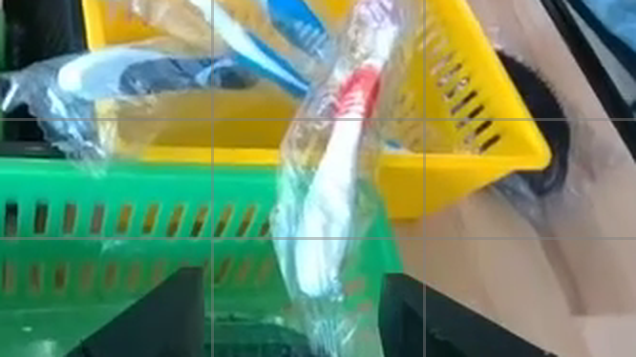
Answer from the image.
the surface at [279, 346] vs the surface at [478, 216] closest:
surface at [279, 346]
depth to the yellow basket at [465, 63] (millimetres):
256
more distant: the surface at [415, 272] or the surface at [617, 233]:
surface at [617, 233]
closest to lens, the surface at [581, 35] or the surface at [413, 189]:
surface at [413, 189]
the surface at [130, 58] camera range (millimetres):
152
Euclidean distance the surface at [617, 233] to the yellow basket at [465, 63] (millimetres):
126
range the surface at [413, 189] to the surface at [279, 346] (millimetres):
91
